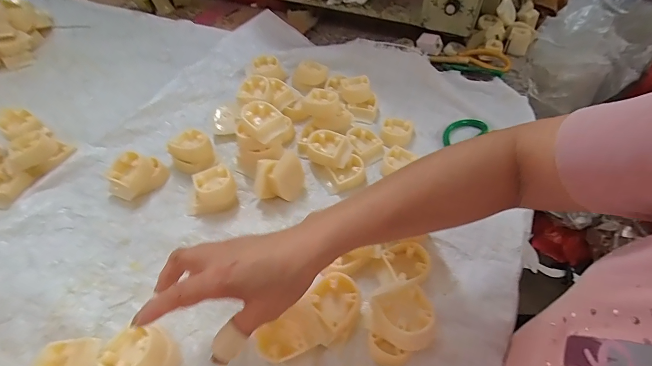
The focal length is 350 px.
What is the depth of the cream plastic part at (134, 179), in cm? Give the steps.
Edge pixels: (106, 175), (169, 175)
True span ≈ 8.4 cm
Apparent span = 169 - 106 = 63 px
Depth = focal length · true span / apparent span = 350 · 8.4 / 63 = 46.7 cm
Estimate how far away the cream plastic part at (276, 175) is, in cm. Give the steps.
Edge pixels: (288, 150), (288, 201)
True span ≈ 6.6 cm
Apparent span = 201 - 150 = 51 px
Depth = focal length · true span / apparent span = 350 · 6.6 / 51 = 45.3 cm
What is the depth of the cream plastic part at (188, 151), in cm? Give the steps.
Edge pixels: (184, 131), (201, 171)
True span ≈ 6.1 cm
Apparent span = √((201 - 184)² + (171 - 131)²) = 43 px
Depth = focal length · true span / apparent span = 350 · 6.1 / 43 = 49.7 cm
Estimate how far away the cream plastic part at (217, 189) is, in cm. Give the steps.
Edge pixels: (215, 165), (215, 212)
True span ≈ 6.0 cm
Apparent span = 212 - 165 = 47 px
Depth = focal length · true span / apparent span = 350 · 6.0 / 47 = 44.7 cm
